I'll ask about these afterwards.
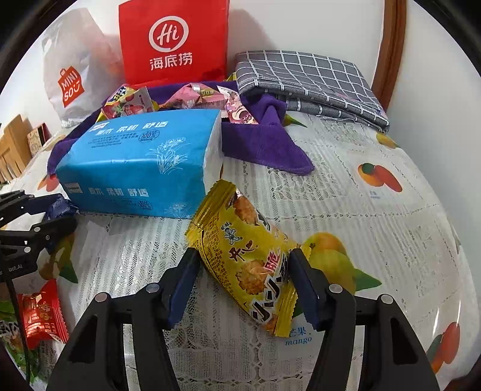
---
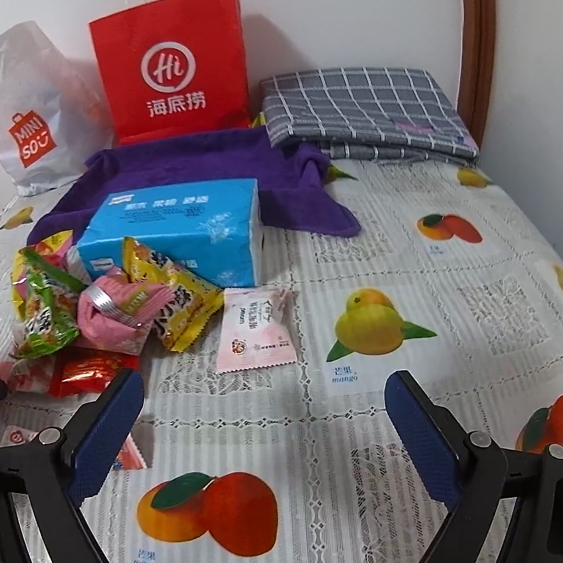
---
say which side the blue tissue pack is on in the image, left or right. left
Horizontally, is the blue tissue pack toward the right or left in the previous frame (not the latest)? left
